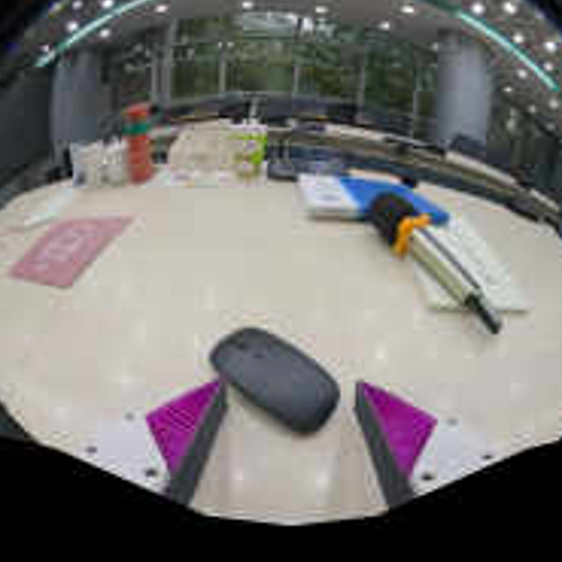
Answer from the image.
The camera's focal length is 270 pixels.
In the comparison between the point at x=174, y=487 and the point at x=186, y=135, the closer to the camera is the point at x=174, y=487.
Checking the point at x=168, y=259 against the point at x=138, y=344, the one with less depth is the point at x=138, y=344.
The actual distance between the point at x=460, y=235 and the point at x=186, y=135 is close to 802 mm.
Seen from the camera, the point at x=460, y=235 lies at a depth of 425 mm.
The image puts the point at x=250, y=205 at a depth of 491 mm.
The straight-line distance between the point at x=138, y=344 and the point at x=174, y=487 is 194 mm.
